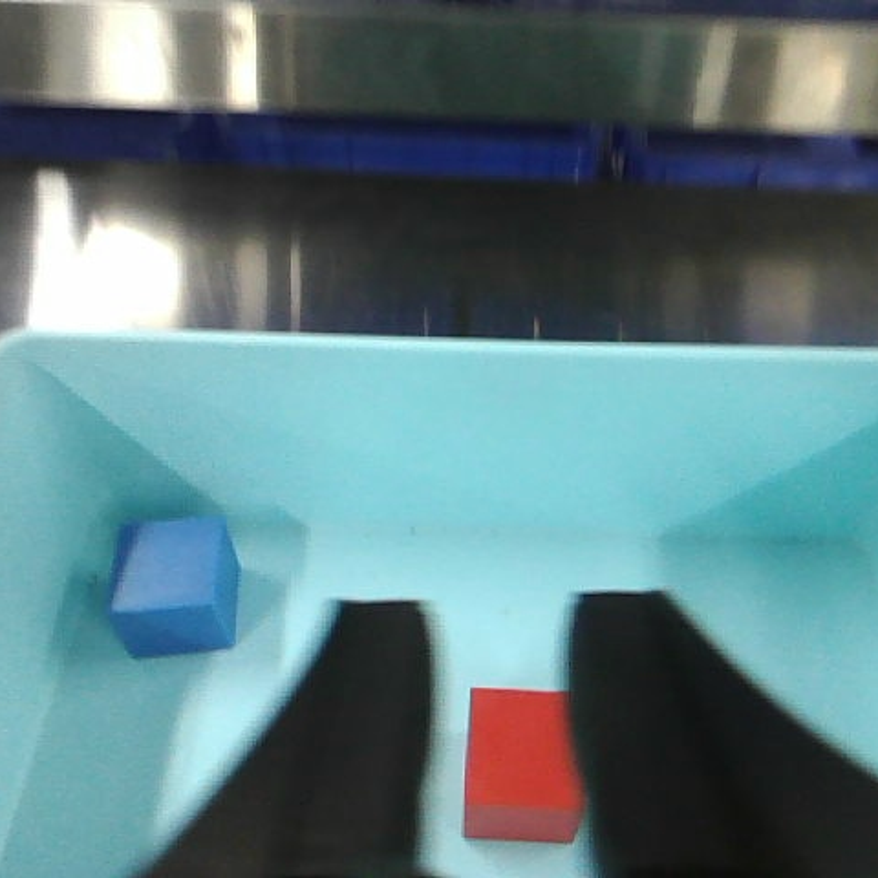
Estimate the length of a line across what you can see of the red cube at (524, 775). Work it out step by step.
Actual span: about 4.6 cm
Opposite edges: (521, 840), (528, 691)
Span in the image = sqrt((528 - 521)^2 + (840 - 691)^2) = 149 px
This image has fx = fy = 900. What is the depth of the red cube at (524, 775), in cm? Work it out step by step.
Distance from the camera = focal length * actual span / span in the image = 900 * 4.6 / 149 = 27.8 cm
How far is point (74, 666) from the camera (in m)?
0.318
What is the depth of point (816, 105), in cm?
47.5
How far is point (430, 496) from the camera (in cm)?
34.4
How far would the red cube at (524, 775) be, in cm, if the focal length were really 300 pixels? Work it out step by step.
Distance from the camera = focal length * actual span / span in the image = 300 * 4.6 / 149 = 9.3 cm
